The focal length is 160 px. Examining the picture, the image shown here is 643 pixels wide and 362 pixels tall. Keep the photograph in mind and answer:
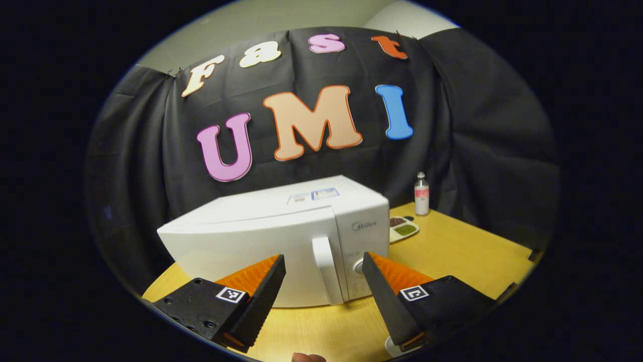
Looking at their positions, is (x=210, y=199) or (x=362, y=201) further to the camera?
(x=210, y=199)

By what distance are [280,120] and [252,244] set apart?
1.843 feet

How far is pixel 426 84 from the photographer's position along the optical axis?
56.5 cm

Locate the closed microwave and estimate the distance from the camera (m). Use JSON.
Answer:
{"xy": [281, 236], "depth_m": 0.193}

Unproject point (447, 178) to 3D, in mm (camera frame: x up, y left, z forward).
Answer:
(32, -699, 690)

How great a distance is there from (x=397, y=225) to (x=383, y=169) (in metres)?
0.29

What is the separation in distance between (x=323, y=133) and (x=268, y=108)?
0.27 meters

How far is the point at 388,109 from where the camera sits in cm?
60.7

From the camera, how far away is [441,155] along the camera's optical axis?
657 millimetres

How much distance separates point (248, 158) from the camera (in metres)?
0.62

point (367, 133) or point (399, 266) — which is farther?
point (367, 133)

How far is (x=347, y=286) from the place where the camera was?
0.742 ft

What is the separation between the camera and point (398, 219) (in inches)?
21.90

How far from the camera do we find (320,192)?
0.30 m

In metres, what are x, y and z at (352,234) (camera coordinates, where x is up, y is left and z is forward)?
(-0.076, -0.042, 0.201)

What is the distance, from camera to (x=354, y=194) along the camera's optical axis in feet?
0.80

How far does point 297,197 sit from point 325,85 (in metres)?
0.60

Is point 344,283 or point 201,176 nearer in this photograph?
point 344,283
